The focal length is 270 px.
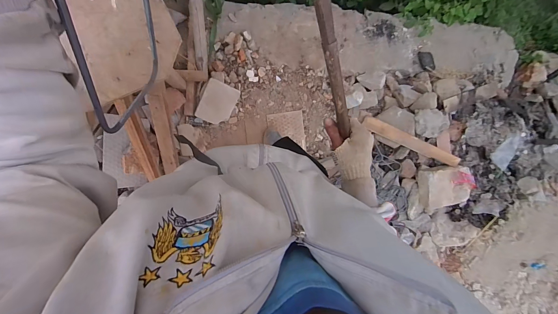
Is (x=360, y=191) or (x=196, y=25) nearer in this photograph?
(x=360, y=191)

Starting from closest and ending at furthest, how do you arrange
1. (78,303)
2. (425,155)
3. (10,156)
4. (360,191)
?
(78,303) → (10,156) → (360,191) → (425,155)

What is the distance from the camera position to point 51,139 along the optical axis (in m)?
0.228

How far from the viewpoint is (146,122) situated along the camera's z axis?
123.8 cm

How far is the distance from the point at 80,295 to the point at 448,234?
1.887 m

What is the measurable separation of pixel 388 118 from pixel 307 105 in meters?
0.442

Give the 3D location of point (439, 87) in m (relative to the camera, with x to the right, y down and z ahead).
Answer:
(0.878, -0.382, 1.510)

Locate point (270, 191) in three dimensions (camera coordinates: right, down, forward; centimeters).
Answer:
(-0.9, 3.3, 26.3)

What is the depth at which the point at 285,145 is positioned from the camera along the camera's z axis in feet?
3.161

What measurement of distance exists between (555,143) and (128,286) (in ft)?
7.823

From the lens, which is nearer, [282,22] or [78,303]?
[78,303]

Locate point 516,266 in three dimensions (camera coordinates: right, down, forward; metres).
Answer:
(1.549, 0.714, 1.839)

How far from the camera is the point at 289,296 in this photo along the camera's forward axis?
0.160 meters

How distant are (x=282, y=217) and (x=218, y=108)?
3.916 ft

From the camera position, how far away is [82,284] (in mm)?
150

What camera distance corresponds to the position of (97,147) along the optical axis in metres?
1.153

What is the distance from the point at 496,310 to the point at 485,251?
475mm

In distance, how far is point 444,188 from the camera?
1.512m

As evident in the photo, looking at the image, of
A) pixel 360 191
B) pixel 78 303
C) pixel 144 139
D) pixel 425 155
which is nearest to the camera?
pixel 78 303

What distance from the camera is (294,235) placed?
198 millimetres

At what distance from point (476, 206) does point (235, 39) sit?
163.1cm

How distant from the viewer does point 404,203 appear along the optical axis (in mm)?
1545

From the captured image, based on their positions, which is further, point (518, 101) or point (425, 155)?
point (518, 101)
